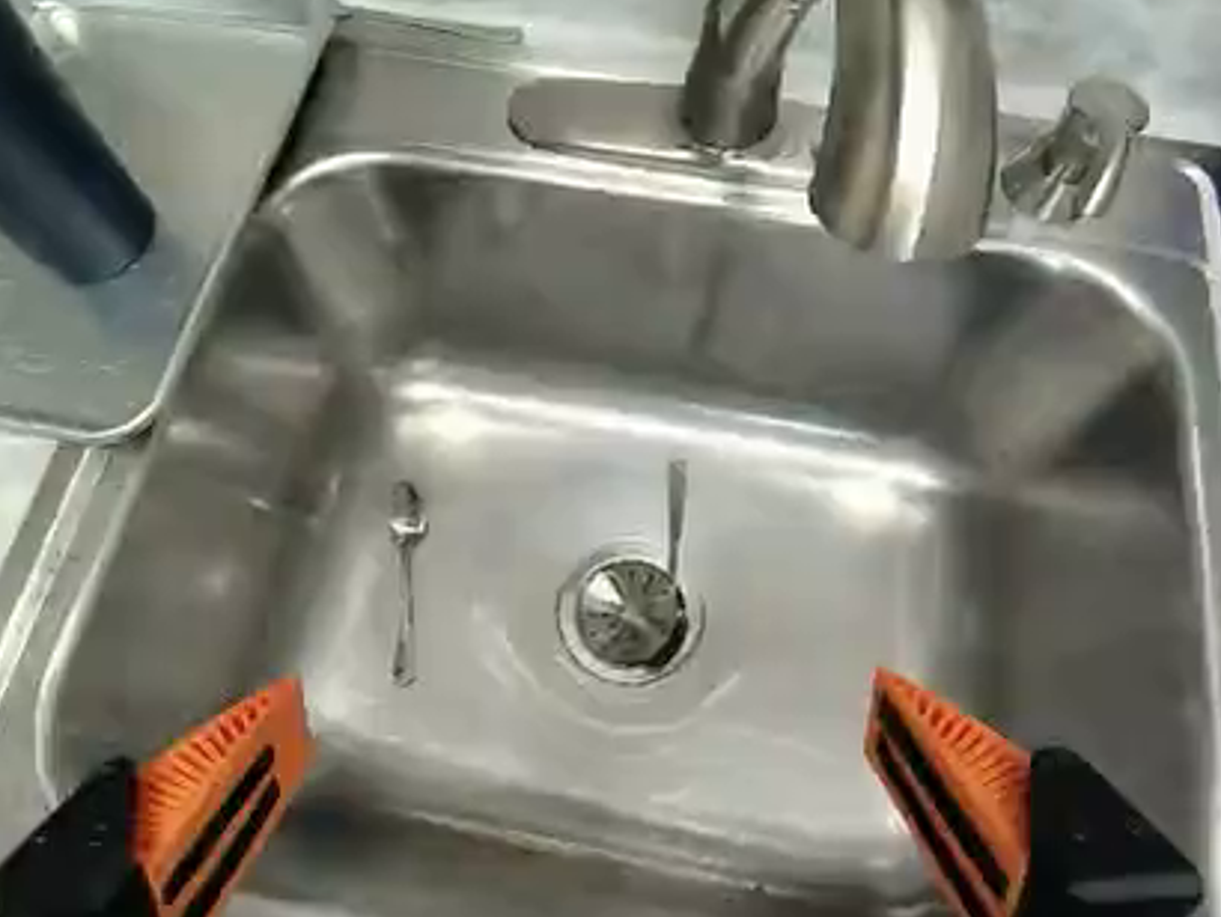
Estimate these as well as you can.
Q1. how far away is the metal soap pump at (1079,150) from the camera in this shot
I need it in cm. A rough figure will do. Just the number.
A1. 37

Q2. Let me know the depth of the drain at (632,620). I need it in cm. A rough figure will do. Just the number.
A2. 54

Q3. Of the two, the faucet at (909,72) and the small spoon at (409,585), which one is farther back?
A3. small spoon

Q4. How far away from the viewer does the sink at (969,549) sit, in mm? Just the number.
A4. 525

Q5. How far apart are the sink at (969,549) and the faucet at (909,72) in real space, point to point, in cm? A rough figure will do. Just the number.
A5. 42

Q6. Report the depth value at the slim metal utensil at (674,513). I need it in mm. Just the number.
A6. 562

